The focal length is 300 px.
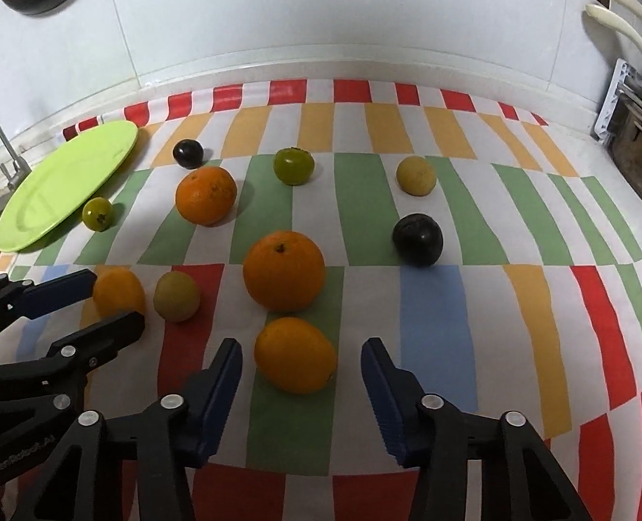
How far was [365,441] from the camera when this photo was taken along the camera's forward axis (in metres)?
0.112

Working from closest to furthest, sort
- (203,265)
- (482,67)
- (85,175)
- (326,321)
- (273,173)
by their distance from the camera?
(326,321) < (203,265) < (273,173) < (85,175) < (482,67)

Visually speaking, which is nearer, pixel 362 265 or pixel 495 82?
pixel 362 265

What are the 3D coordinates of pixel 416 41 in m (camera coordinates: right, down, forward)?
(0.122, -0.267, 0.277)

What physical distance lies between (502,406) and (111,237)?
10.99 inches

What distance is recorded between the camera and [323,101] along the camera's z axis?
0.305m

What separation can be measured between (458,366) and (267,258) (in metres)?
0.108

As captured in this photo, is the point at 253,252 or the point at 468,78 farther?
the point at 468,78

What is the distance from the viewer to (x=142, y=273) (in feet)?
0.551

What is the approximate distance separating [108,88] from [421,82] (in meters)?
0.427

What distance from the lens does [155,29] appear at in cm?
23.9

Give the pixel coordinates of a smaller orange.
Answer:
(295,354)

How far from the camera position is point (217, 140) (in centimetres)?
26.3

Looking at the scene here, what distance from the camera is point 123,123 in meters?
0.278

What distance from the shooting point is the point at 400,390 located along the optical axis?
0.081 metres

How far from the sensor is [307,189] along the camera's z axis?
0.687 feet

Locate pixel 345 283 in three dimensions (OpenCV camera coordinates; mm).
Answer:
(13, 12, 162)

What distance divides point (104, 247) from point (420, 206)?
0.236 m
